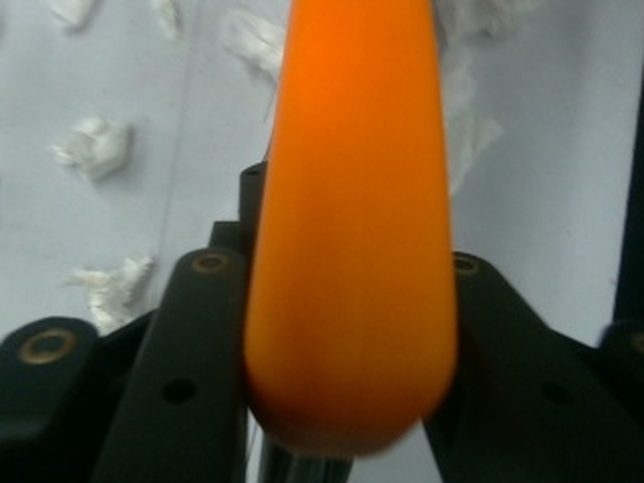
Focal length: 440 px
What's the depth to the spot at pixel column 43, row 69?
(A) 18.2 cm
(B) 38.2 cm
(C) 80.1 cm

(A) 18.2 cm

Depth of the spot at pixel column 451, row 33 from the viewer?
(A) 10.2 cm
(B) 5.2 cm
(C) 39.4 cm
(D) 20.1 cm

(D) 20.1 cm

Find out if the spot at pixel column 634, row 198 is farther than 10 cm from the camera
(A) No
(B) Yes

(B) Yes

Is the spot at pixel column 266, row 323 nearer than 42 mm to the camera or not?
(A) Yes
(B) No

(B) No

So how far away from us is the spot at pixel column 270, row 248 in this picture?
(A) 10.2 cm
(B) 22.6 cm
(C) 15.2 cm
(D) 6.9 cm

(D) 6.9 cm

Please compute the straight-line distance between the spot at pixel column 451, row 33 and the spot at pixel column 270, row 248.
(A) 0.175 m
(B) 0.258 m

(A) 0.175 m

